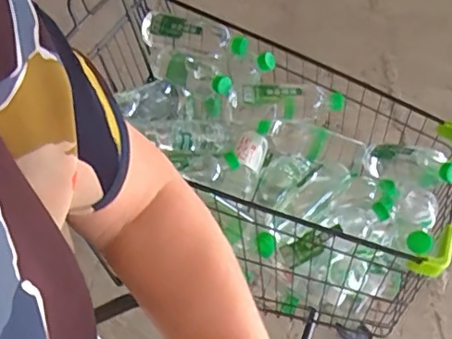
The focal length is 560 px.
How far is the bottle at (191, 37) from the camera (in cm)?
101.9
